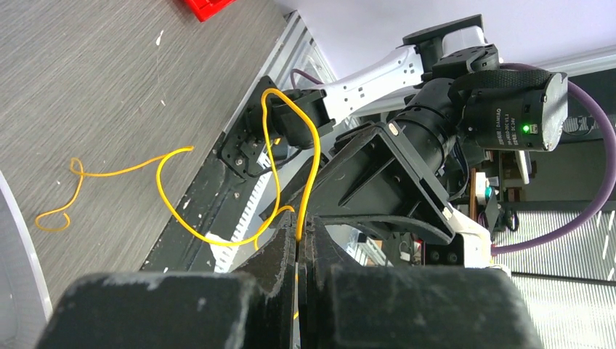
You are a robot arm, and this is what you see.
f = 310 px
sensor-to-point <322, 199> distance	0.197 m.
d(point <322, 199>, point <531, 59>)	0.688 m.
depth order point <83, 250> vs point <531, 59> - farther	Point <531, 59>.
